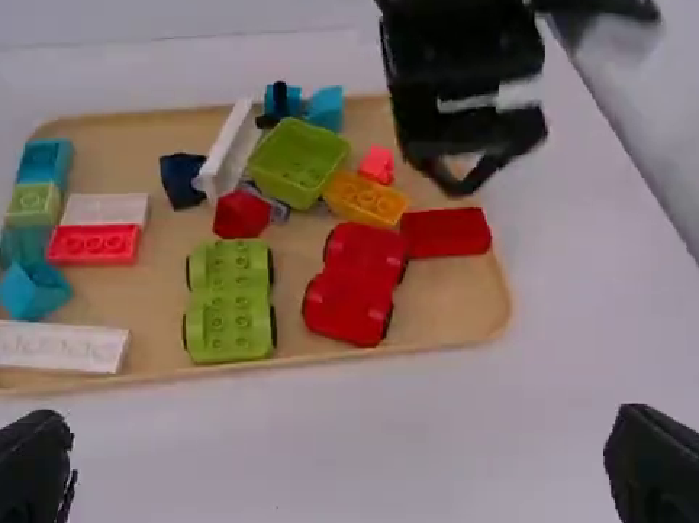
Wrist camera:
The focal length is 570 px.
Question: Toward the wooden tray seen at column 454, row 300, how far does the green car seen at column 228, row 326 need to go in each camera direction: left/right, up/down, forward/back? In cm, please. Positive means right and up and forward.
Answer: [16.1, 1.3, 3.9]

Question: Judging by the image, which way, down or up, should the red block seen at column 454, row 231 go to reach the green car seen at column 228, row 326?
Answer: down

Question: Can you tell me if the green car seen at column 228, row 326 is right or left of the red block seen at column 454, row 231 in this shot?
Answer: left

